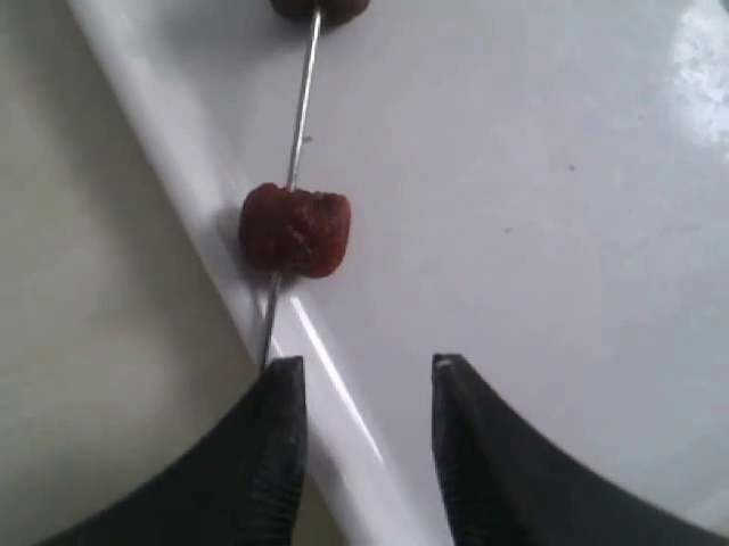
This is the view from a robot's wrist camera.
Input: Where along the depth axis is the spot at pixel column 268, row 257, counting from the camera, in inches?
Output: Approx. 5.4 in
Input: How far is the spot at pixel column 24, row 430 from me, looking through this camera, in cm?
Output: Approx. 13.9 cm
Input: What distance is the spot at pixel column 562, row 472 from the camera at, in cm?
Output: Approx. 7.6 cm
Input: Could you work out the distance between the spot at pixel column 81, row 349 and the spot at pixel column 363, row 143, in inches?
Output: Approx. 3.6 in
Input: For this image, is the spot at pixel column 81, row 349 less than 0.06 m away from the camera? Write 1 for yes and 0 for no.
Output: 0
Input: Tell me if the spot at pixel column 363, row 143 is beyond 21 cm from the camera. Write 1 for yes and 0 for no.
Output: 0
